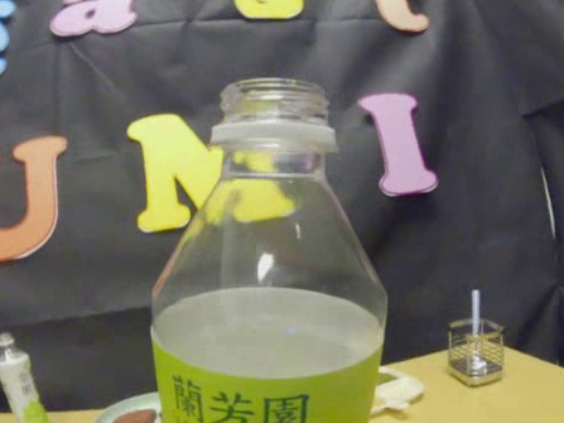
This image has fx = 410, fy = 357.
### From where this photo was taken, how far away is the point at (314, 260)? Roughly is fine. Tell me briefly.
9 centimeters or so.

### From where this photo was taken, how far away is the point at (459, 421)? Roughly is fine. Tell me briefly.
45 centimeters or so.

### From where this photo was taken, how far away is the point at (395, 404)? Roughly is fine. Tell me briefly.
51 centimeters or so.

### From where this photo was taken, how far away is the point at (541, 81)? Roughly is fine. Tell me briefly.
92 centimeters or so.

### From where this photo was taken, how far away is the point at (336, 27)? Roughly is fine. Tell me briefly.
96 centimeters or so.

